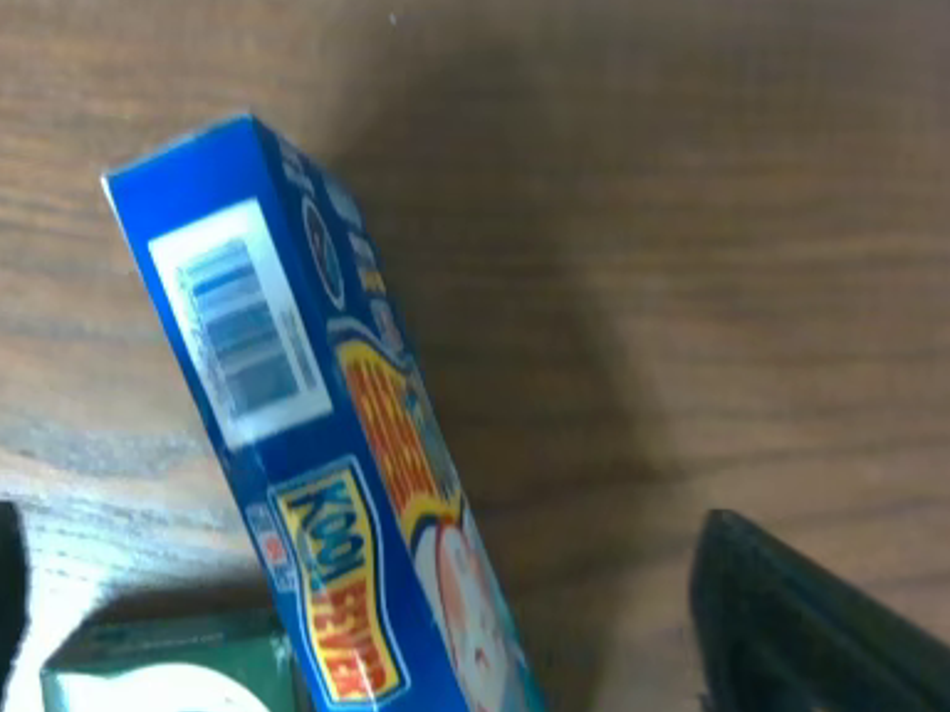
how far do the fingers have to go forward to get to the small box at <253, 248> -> 4.0 cm.
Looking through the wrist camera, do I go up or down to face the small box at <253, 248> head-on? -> Go up.
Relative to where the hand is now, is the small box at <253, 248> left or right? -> The answer is left.
